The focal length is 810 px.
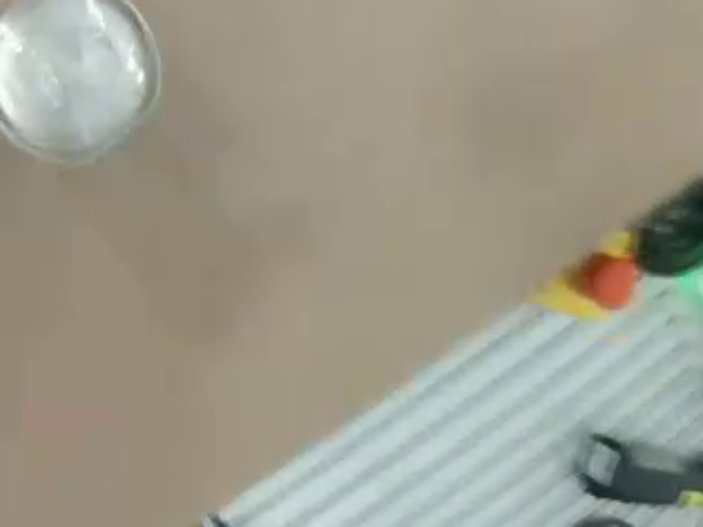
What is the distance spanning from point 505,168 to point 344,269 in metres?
0.107

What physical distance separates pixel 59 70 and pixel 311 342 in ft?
0.746

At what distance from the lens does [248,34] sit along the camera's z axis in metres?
0.368

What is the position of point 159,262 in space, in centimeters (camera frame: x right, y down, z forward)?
(-9.0, -0.1, 37.4)

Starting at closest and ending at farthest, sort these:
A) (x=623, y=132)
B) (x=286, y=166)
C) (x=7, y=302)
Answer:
(x=7, y=302) → (x=286, y=166) → (x=623, y=132)

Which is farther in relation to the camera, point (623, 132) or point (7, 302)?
point (623, 132)

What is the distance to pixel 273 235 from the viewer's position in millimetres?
394

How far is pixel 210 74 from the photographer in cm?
36.5

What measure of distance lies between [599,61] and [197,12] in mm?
232

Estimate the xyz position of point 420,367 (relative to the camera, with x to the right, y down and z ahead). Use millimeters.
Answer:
(39, 57, 443)

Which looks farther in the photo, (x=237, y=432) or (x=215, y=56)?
(x=237, y=432)

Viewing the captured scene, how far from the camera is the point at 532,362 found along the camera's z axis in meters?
0.645

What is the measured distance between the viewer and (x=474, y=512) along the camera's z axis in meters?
0.657

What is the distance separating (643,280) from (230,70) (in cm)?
43.9

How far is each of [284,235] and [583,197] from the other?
183 millimetres

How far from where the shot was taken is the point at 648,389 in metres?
0.698

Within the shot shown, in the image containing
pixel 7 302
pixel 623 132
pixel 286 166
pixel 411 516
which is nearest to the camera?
pixel 7 302

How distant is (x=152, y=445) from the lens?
393mm

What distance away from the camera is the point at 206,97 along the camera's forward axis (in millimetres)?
367

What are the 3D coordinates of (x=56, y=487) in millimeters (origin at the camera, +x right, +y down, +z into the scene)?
(-148, 112, 378)

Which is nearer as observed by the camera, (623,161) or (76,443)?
(76,443)

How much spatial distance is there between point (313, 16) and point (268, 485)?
352mm

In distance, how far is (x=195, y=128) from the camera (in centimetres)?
36.7
